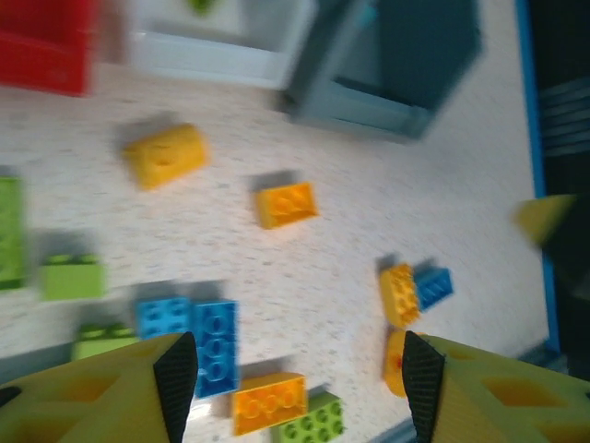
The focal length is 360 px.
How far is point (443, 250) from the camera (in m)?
0.45
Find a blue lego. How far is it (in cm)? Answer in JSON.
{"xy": [213, 346], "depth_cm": 25.3}
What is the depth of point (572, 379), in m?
0.07
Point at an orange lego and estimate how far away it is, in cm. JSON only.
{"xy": [268, 401], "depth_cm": 27.5}
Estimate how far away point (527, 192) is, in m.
0.60
